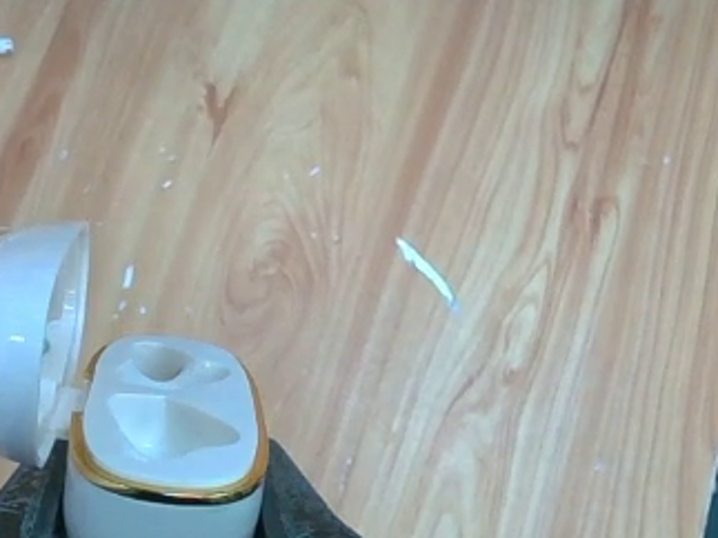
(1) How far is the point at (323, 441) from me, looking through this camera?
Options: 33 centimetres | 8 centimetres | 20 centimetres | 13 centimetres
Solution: 33 centimetres
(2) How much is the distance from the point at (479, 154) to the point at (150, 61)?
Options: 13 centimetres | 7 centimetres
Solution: 13 centimetres
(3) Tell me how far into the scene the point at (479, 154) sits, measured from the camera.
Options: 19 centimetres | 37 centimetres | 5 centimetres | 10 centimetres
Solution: 37 centimetres
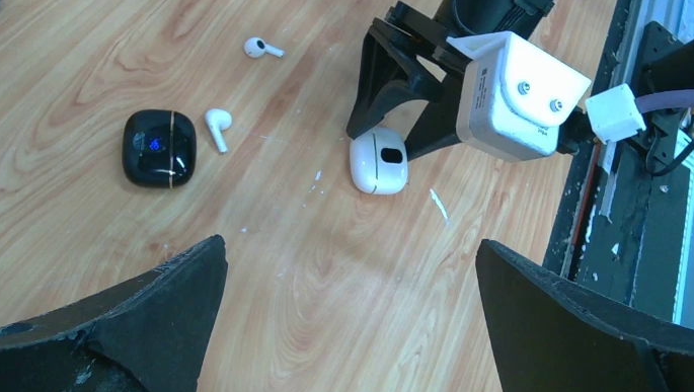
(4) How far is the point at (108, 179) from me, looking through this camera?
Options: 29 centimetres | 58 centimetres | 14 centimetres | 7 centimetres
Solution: 29 centimetres
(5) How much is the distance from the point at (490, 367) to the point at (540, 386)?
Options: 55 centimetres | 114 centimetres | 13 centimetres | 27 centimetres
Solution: 27 centimetres
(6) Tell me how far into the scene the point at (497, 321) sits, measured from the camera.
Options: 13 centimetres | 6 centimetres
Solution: 13 centimetres
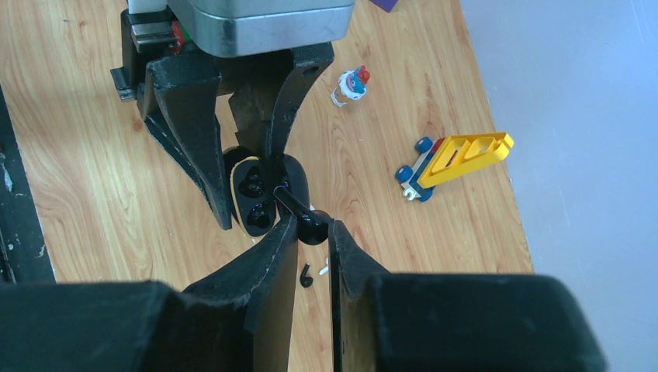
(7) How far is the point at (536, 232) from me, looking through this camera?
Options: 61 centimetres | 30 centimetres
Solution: 61 centimetres
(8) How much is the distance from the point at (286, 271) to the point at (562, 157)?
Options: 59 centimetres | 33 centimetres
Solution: 59 centimetres
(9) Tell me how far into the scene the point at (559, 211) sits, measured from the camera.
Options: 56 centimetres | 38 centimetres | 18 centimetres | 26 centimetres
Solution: 56 centimetres
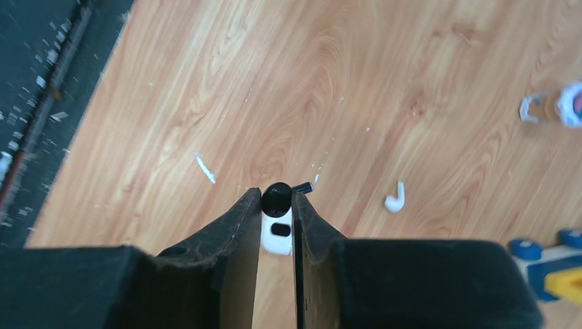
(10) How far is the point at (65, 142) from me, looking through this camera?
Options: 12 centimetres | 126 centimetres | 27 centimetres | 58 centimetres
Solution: 27 centimetres
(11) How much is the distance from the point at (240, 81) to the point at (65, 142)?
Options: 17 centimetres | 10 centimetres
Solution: 17 centimetres
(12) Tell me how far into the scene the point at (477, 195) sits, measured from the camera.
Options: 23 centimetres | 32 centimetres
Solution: 32 centimetres
